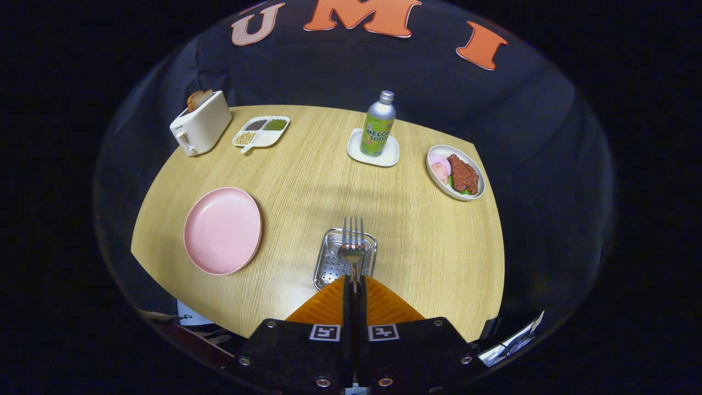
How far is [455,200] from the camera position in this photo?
1.327 feet

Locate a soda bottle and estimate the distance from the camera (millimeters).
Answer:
[378, 123], 329 millimeters

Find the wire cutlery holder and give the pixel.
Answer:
(329, 263)

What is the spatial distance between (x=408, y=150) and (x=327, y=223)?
1.064 feet

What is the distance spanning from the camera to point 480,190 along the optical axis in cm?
39.8

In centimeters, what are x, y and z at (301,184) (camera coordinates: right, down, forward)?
(-11.8, -5.2, 38.0)

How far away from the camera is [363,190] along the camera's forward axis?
0.389 meters

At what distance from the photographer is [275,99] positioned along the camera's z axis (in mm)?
579

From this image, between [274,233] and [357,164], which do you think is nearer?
[274,233]

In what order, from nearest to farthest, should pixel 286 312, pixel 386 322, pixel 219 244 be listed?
pixel 386 322 < pixel 286 312 < pixel 219 244

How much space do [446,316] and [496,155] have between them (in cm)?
78.3

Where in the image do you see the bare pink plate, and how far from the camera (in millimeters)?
[222,230], 292 millimeters

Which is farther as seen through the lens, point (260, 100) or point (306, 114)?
point (260, 100)

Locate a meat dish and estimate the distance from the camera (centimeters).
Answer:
[456, 173], 41.6 centimeters

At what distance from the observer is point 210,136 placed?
0.362m

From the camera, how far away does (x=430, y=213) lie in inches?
14.90

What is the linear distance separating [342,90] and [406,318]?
0.706 m

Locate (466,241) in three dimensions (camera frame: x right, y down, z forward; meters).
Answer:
(0.258, 0.096, 0.352)

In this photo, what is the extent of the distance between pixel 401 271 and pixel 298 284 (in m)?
0.190

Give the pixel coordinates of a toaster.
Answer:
(200, 129)

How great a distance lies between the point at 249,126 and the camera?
17.25 inches

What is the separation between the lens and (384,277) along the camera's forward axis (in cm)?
30.0

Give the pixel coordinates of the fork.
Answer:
[354, 230]
